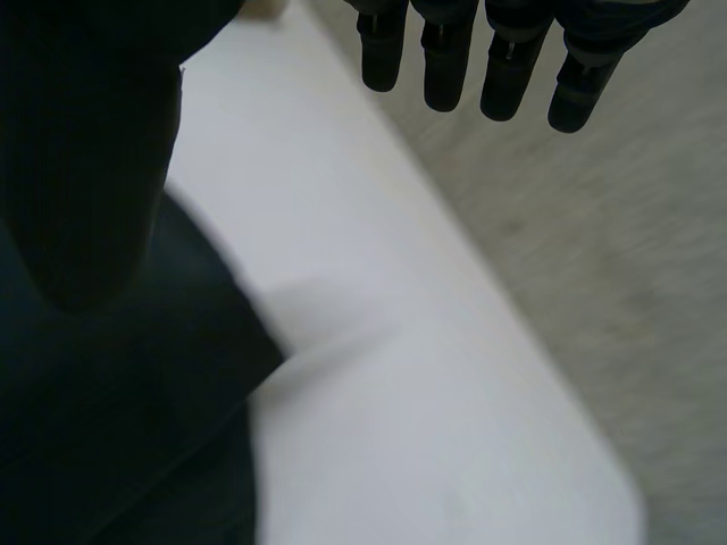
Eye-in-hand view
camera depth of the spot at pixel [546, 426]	569 mm.
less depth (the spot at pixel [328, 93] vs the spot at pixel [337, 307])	The spot at pixel [337, 307].
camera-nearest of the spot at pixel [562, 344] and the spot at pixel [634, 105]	The spot at pixel [634, 105].
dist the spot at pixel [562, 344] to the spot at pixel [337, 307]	431 mm.
